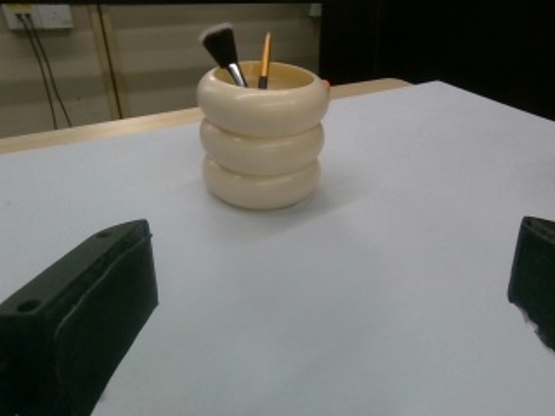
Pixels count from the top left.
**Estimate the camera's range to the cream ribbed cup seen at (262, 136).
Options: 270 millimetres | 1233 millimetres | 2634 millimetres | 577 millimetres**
270 millimetres

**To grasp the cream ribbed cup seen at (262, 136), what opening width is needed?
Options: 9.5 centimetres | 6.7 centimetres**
9.5 centimetres

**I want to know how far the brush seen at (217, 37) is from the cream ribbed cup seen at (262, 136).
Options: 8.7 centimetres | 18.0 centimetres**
8.7 centimetres

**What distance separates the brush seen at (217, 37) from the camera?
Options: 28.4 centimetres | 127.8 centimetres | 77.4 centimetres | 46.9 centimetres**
28.4 centimetres

